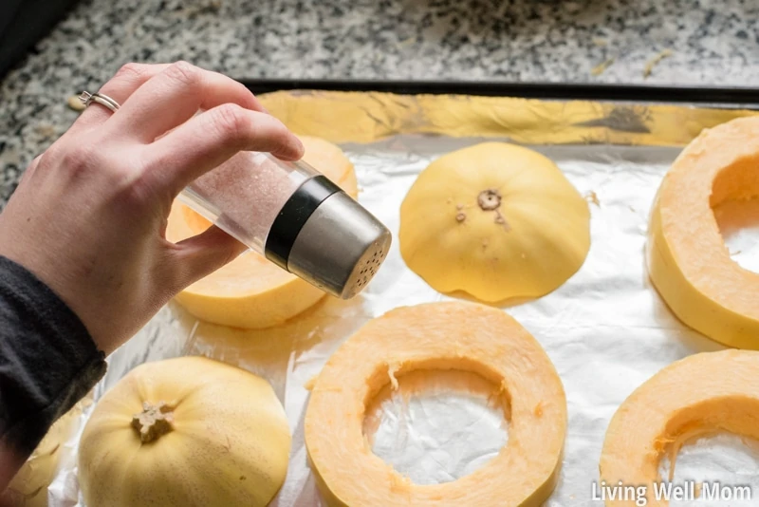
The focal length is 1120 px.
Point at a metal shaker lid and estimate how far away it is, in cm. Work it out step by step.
Pixel: (328, 239)
Edges: (283, 208), (376, 272)
Apparent span = sqrt((376 - 283)^2 + (272 - 208)^2) = 113 px
Real span ≈ 4.5 cm
Depth = focal length * real span / apparent span = 1120 * 4.5 / 113 = 44.6 cm
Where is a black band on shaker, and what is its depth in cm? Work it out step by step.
Pixel: (296, 217)
Edges: (268, 258), (323, 176)
Apparent span = sqrt((323 - 268)^2 + (258 - 176)^2) = 99 px
Real span ≈ 4.0 cm
Depth = focal length * real span / apparent span = 1120 * 4.0 / 99 = 45.3 cm
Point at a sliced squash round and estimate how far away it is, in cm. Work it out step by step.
Pixel: (251, 270)
Edges: (208, 321), (344, 156)
Apparent span = sqrt((344 - 208)^2 + (321 - 156)^2) = 214 px
Real span ≈ 10.8 cm
Depth = focal length * real span / apparent span = 1120 * 10.8 / 214 = 56.5 cm
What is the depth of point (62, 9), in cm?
72.9
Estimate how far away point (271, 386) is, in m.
0.552
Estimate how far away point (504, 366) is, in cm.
52.7
